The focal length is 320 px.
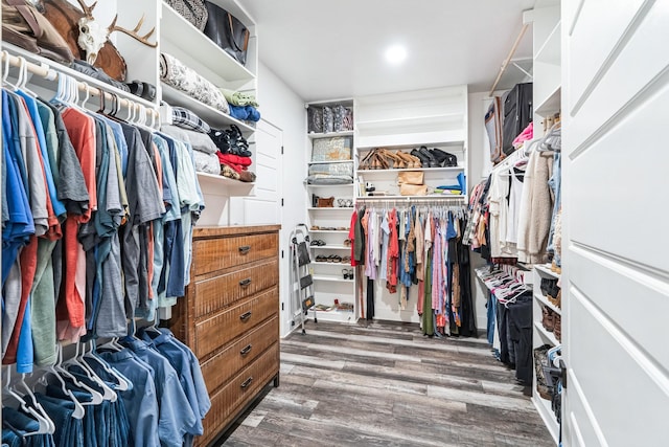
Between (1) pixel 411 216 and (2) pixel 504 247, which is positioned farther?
(1) pixel 411 216

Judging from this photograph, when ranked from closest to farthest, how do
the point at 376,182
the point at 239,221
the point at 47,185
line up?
the point at 47,185, the point at 239,221, the point at 376,182

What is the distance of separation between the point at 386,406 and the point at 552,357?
130cm

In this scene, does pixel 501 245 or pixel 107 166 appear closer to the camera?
pixel 107 166

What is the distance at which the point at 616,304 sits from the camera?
0.53m

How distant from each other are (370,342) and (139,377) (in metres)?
2.45

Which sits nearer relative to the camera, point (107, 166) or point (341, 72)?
point (107, 166)

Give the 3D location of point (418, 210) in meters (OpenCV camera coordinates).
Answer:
(0.97, -0.14, 3.69)

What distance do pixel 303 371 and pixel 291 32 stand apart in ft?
9.07

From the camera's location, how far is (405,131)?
160 inches

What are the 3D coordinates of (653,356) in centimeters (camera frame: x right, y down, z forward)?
(42, 17, 42)

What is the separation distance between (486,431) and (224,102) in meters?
2.61

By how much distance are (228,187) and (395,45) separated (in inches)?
72.2

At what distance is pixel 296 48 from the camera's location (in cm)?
279

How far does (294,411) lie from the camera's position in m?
2.12

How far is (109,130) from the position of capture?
3.70 ft

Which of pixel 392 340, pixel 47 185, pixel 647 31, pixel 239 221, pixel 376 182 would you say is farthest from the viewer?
pixel 376 182

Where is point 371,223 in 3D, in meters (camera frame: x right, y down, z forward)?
(0.44, 0.00, 3.79)

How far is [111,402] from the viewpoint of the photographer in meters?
1.17

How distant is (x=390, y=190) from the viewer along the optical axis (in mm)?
4117

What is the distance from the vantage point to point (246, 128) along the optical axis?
232 cm

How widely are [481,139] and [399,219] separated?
136cm

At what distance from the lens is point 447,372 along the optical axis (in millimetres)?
2691
